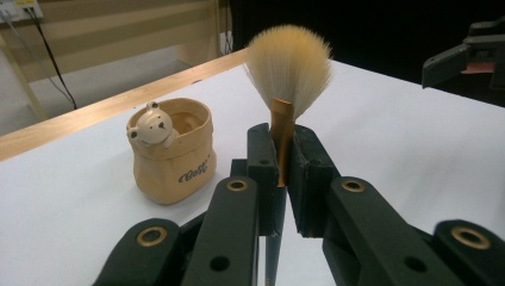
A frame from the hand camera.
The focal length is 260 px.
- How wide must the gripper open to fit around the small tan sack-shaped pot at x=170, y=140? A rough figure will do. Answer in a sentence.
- The breadth of the small tan sack-shaped pot at x=170, y=140 is about 0.07 metres.
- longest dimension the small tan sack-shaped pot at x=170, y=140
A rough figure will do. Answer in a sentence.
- End to end, the small tan sack-shaped pot at x=170, y=140 spans about 0.10 metres.
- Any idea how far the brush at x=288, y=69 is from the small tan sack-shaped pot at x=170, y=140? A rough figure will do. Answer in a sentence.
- Taking depth into account, the brush at x=288, y=69 and the small tan sack-shaped pot at x=170, y=140 are 0.15 metres apart.
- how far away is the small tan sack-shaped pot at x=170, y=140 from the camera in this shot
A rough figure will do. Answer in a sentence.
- The small tan sack-shaped pot at x=170, y=140 lies at roughly 0.21 metres from the camera.
